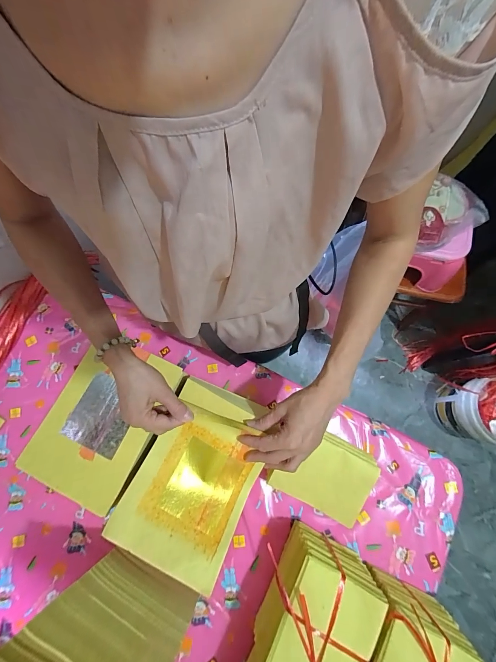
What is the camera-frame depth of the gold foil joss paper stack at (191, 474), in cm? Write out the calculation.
Edges: (248, 401), (153, 567)
Physical size across the line of sight ≈ 27.5 cm
Apparent size = sqrt((248 - 153)^2 + (567 - 401)^2) = 191 px
Focal length ≈ 290 px
Depth = focal length * physical size / apparent size = 290 * 27.5 / 191 = 41.8 cm
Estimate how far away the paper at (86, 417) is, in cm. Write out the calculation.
Edges: (152, 354), (70, 500)
Physical size across the line of sight ≈ 26.1 cm
Apparent size = sqrt((152 - 70)^2 + (500 - 354)^2) = 167 px
Depth = focal length * physical size / apparent size = 290 * 26.1 / 167 = 45.3 cm
